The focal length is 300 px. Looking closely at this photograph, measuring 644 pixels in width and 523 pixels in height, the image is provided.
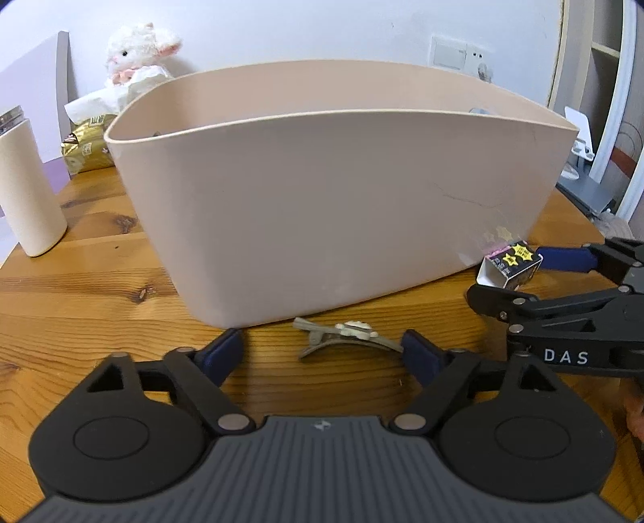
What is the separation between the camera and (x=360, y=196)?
10.9 cm

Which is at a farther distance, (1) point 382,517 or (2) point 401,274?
(2) point 401,274

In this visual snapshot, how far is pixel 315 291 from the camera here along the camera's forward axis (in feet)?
0.480

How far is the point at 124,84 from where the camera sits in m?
0.356

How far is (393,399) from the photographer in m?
0.135

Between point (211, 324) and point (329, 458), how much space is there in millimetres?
118

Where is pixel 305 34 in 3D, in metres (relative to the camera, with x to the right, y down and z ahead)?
(-0.033, -0.434, 0.451)

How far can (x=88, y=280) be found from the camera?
18.8cm

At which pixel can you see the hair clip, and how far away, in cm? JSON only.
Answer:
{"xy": [345, 336], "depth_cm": 15.4}

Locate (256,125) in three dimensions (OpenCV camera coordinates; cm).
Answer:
(-1.9, -3.9, 7.7)

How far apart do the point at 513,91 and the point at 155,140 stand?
809 mm

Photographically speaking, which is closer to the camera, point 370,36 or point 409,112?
point 409,112

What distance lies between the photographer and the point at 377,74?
260mm

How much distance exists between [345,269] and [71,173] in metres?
0.490

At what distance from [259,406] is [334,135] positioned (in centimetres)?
12.3

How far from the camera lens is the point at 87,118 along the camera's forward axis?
327mm

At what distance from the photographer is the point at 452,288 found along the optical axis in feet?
0.616

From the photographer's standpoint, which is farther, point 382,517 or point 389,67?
point 389,67
